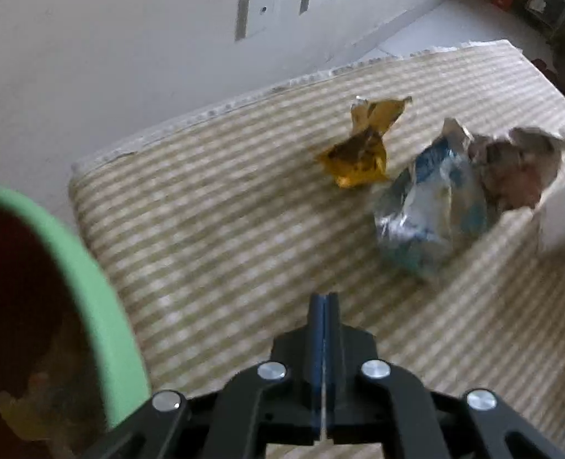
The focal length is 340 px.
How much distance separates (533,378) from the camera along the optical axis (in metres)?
0.16

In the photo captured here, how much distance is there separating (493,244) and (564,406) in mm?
137

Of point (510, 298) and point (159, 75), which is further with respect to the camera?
point (159, 75)

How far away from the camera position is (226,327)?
16.8 cm

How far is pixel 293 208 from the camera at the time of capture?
0.20 metres

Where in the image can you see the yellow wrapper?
(361,146)

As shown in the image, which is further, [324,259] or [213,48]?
[213,48]

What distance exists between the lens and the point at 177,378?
0.504ft

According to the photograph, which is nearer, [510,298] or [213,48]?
[510,298]

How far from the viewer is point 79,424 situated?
154 millimetres

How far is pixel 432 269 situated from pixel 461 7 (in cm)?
188.8

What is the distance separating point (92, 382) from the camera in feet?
0.54

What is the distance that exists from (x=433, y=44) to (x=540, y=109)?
106.1cm

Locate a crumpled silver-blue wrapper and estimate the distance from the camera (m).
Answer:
(433, 212), 0.171 m

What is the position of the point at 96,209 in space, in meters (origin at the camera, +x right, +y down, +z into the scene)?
(-0.116, -0.011, 0.188)

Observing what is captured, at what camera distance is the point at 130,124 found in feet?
1.44

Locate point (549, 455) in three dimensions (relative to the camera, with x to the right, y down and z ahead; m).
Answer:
(0.050, 0.046, 0.039)

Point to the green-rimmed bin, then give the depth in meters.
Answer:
[108, 291], 0.155 meters

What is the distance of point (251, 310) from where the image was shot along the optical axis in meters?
0.17

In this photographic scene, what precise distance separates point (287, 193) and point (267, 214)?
1.9cm
